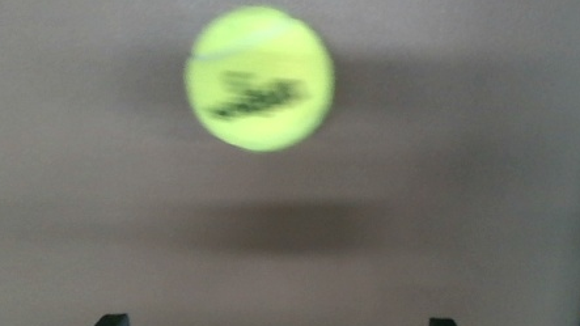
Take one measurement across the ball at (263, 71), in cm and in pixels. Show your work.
True size ≈ 6.0 cm
Edge pixels: (228, 143), (291, 16)
Size in the image = √((291 − 228)² + (143 − 16)²) = 142 px
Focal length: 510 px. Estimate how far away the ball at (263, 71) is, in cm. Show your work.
Distance from the camera = focal length × true size ÷ size in the image = 510 × 6.0 ÷ 142 = 21.5 cm
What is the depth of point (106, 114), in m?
0.278
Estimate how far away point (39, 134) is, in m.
0.279
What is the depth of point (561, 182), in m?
0.298
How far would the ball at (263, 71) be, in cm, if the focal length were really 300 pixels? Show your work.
Distance from the camera = focal length × true size ÷ size in the image = 300 × 6.0 ÷ 142 = 12.7 cm
